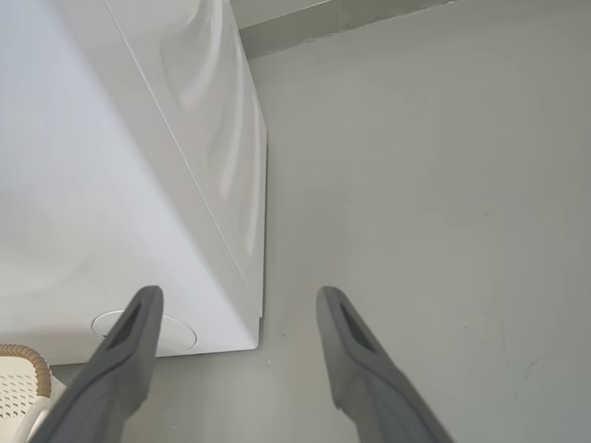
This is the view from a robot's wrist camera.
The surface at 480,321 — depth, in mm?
Close to 389 mm.
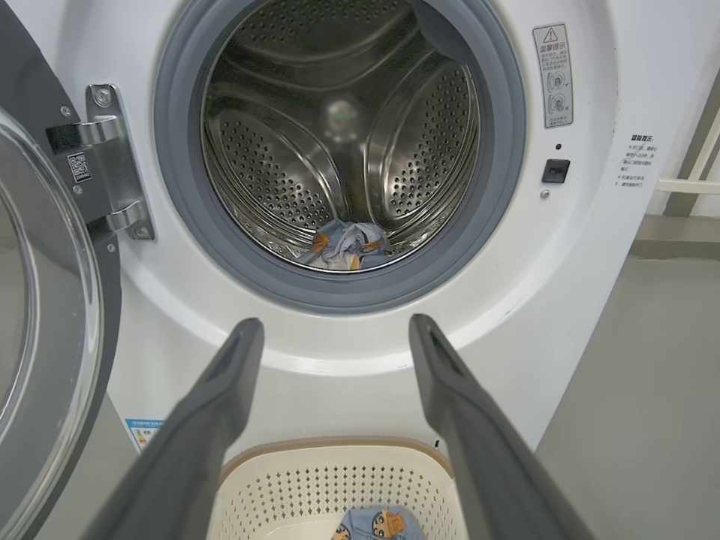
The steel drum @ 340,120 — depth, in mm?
Close to 653 mm.
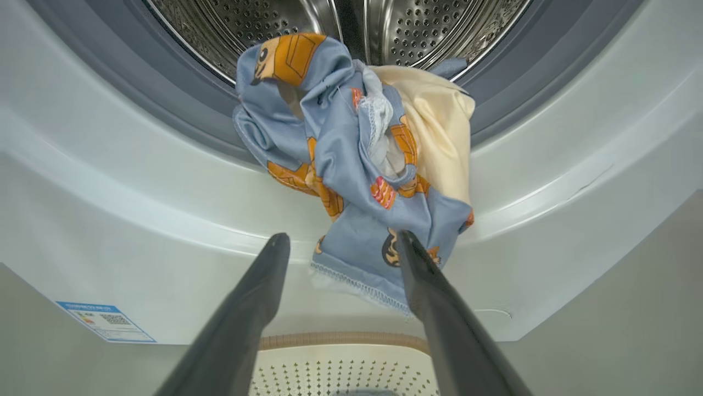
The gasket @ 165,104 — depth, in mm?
Close to 181 mm.
